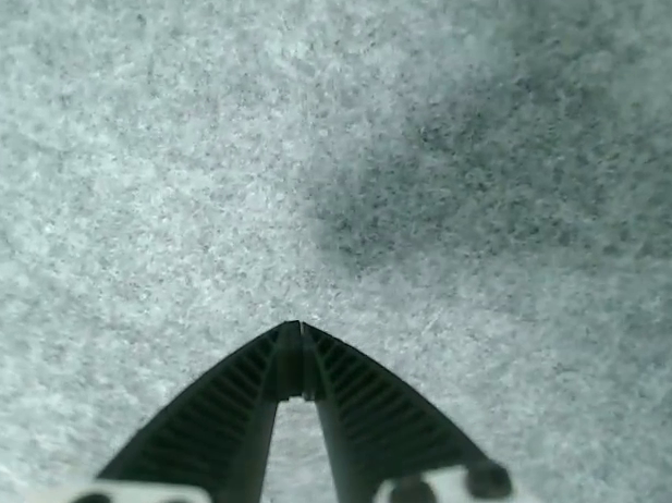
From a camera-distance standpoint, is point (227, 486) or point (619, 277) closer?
point (227, 486)

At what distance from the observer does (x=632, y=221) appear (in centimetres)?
14.3

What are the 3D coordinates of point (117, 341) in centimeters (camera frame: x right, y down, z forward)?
(-7.0, 2.9, 15.6)

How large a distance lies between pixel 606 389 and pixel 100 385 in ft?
0.55

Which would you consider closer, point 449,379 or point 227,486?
point 227,486

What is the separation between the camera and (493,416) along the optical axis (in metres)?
0.17

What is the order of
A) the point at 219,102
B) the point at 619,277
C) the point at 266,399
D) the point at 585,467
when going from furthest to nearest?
1. the point at 585,467
2. the point at 619,277
3. the point at 219,102
4. the point at 266,399

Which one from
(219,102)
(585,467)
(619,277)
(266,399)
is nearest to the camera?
(266,399)

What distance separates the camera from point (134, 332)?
0.508 ft

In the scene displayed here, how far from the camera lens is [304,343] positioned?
12.0 centimetres

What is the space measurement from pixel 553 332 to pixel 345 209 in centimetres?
7.8

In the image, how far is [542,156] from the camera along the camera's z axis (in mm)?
135

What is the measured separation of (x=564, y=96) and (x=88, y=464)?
194 mm

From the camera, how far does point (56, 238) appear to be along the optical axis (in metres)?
0.14

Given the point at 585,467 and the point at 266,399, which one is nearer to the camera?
the point at 266,399

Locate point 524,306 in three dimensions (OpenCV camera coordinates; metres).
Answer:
(0.058, 0.017, 0.153)

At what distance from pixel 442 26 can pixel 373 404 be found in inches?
3.62

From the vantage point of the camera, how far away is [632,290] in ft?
0.50

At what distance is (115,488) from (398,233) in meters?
0.10

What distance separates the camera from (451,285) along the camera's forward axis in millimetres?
150

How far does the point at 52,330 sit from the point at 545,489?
17.7 cm

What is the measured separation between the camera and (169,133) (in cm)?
13.2

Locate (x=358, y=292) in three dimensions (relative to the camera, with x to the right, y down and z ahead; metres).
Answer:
(0.007, 0.013, 0.150)
